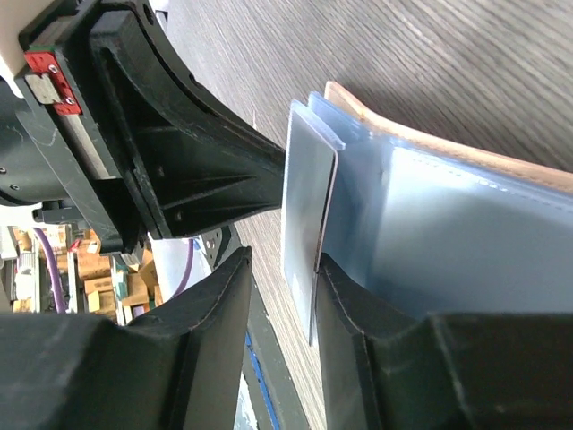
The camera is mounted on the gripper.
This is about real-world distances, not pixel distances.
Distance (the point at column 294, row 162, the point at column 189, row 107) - 4.9 centimetres
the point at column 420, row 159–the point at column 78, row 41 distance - 11.0 centimetres
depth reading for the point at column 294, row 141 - 15.1 centimetres
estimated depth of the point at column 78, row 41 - 10.4 centimetres
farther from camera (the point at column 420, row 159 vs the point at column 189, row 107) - the point at column 189, row 107
